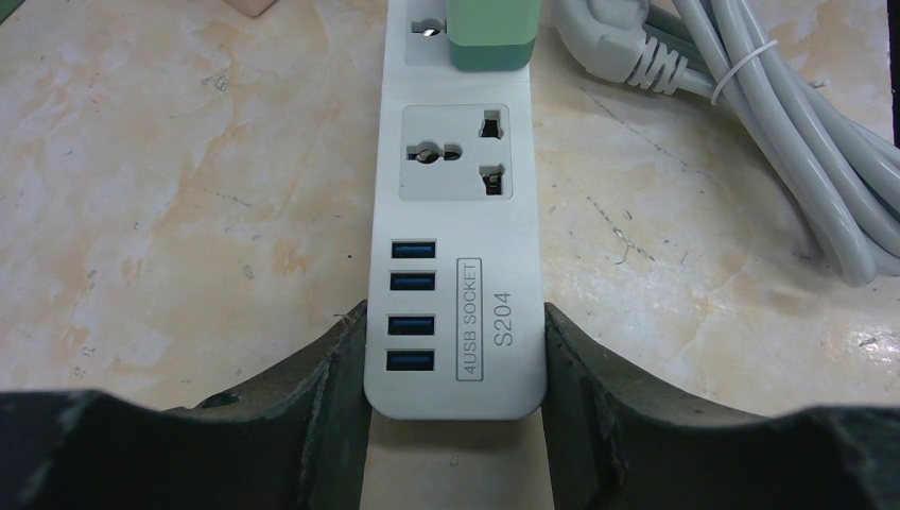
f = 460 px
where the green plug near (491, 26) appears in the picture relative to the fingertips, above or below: above
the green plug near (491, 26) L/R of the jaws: right
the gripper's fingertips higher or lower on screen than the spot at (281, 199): lower
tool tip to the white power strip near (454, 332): 2.6 centimeters
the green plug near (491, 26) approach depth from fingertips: 5.7 centimeters
